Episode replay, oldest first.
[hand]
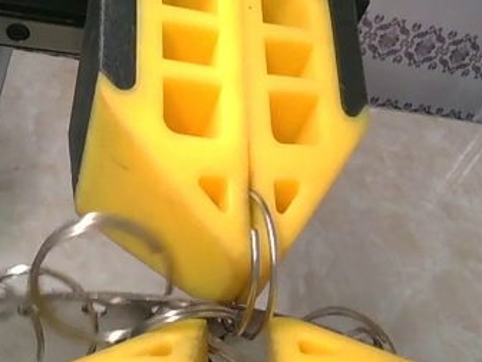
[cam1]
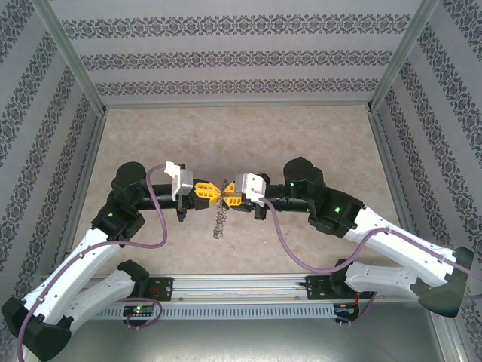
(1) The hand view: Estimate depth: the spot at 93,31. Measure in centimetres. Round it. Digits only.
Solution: 10
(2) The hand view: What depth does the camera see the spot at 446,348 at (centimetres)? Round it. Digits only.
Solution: 54
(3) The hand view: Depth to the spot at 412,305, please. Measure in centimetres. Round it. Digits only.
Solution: 56
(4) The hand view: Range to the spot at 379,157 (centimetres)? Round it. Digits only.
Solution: 70
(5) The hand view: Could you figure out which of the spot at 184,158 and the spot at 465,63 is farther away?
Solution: spot at 465,63
